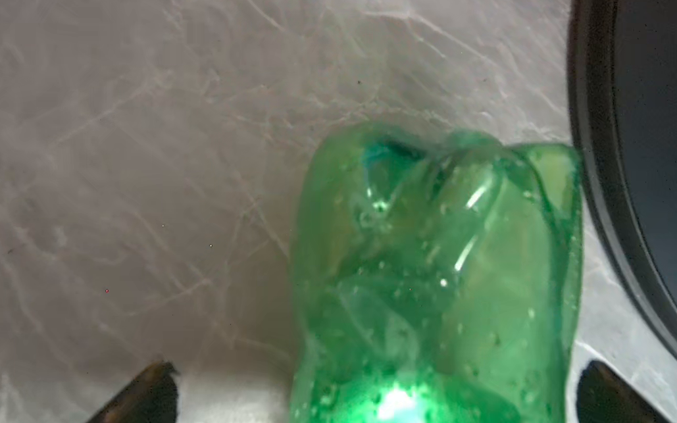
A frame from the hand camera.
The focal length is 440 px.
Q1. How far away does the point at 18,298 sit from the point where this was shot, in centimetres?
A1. 12.4

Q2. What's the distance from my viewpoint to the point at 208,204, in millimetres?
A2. 127

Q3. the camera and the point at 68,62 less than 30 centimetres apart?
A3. Yes.

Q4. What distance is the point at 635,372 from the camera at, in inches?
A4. 5.8

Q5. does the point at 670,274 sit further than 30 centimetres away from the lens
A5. No.

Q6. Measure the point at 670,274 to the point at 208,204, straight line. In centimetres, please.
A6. 13.4

